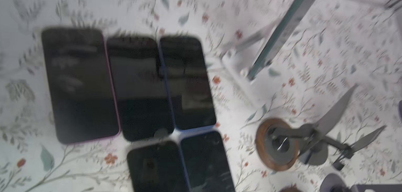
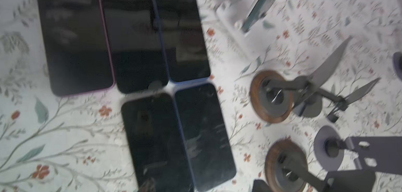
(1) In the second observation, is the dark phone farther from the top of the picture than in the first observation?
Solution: no
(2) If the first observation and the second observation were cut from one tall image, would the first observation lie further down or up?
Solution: up
